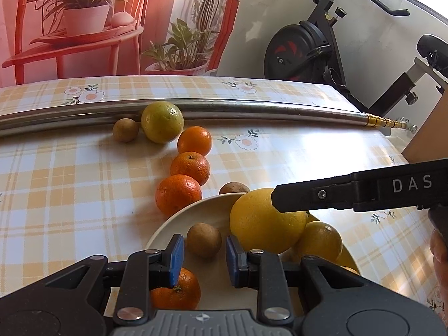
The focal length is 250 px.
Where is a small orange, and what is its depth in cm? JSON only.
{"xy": [195, 138], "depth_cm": 25.3}
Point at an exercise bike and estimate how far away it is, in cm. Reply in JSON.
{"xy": [303, 52], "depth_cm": 105.5}
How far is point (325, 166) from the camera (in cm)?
32.0
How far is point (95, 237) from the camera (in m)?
0.190
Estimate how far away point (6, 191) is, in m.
0.191
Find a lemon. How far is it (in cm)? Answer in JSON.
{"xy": [257, 224], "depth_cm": 17.3}
